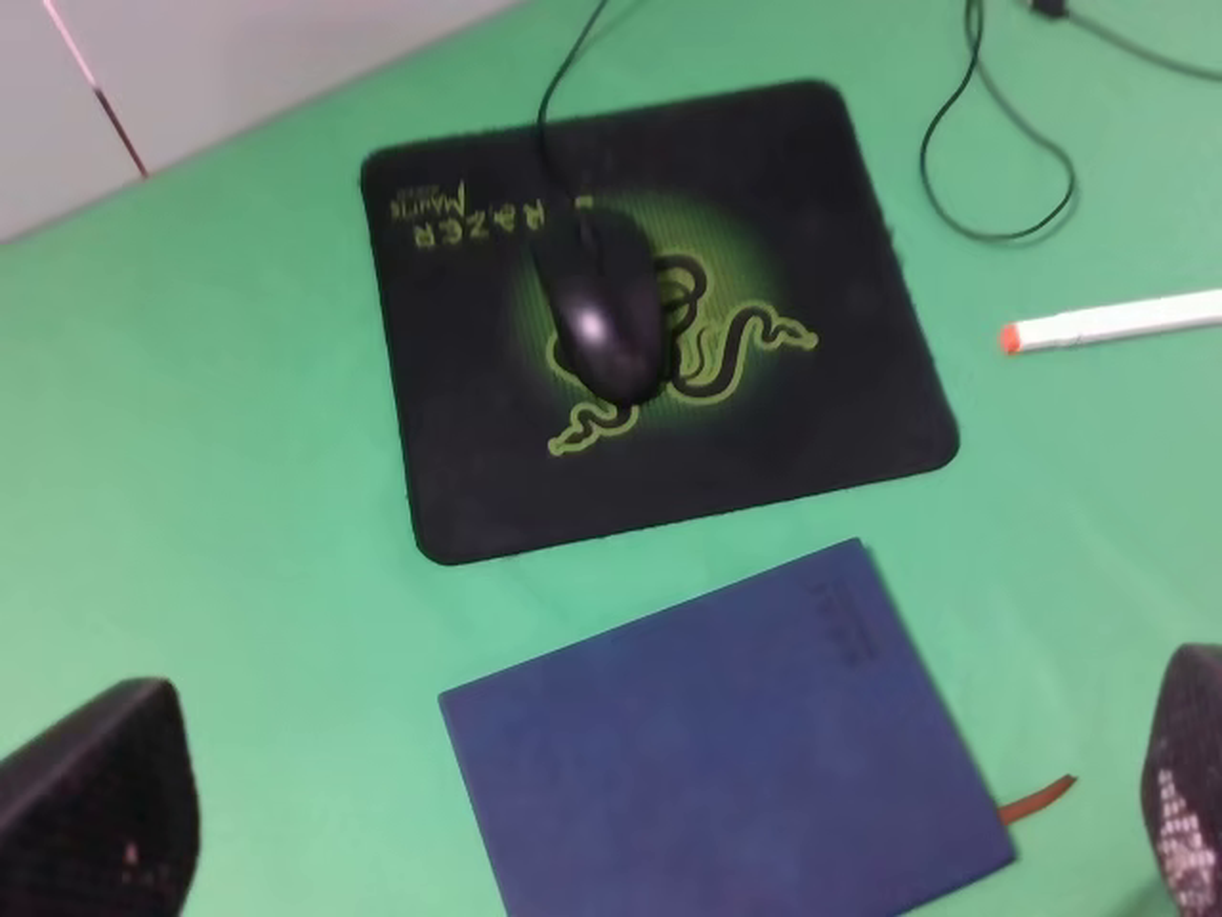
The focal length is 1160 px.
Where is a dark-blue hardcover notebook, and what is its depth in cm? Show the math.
Location: (745, 753)
Edges: (495, 869), (940, 702)
Size in the image = √((940 − 495)² + (869 − 702)²) = 475 px
Actual size ≈ 21.1 cm
Depth = focal length × actual size ÷ size in the image = 1160 × 21.1 ÷ 475 = 51.5 cm
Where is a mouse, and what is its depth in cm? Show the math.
Location: (592, 253)
Edges: (582, 210), (630, 405)
Size in the image = √((630 − 582)² + (405 − 210)²) = 201 px
Actual size ≈ 10.9 cm
Depth = focal length × actual size ÷ size in the image = 1160 × 10.9 ÷ 201 = 62.9 cm
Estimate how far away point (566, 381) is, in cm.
59.7
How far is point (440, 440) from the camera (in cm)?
58.2
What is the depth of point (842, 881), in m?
0.498
